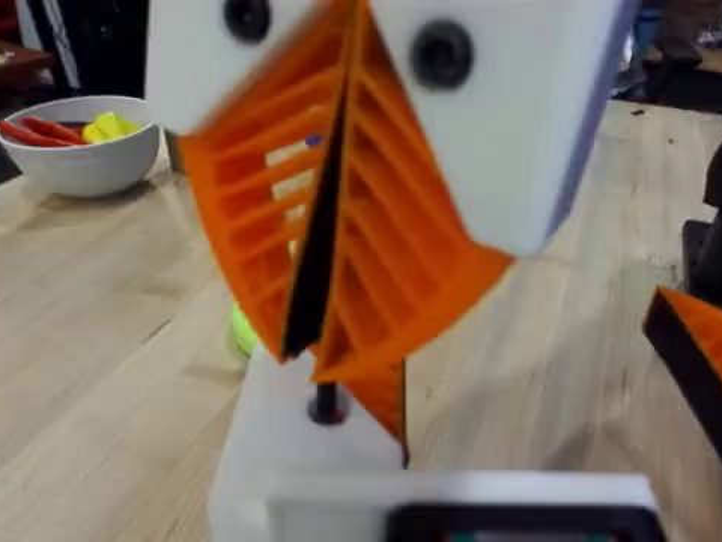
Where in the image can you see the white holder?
(282, 443)

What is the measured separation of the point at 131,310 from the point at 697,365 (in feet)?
1.32

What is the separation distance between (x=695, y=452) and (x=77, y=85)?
9.139 ft

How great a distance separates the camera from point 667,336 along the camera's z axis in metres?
0.18

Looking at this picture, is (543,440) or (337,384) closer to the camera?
(337,384)

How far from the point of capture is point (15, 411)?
366 mm

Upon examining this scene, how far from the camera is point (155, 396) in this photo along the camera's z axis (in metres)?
0.37

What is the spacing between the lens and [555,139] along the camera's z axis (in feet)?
0.30

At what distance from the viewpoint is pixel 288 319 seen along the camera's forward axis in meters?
0.14

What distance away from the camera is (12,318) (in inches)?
17.35

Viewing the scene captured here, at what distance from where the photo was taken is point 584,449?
330mm

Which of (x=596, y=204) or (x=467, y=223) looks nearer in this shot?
(x=467, y=223)

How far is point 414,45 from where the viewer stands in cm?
9.9

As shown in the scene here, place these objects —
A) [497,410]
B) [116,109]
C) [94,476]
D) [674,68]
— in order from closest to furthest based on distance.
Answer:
[94,476]
[497,410]
[116,109]
[674,68]

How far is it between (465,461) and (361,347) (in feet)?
0.74

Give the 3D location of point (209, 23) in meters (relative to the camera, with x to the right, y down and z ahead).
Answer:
(-0.032, -0.053, 0.119)

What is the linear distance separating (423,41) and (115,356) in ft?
1.23

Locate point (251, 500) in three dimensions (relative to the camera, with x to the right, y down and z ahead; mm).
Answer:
(-21, 44, 107)
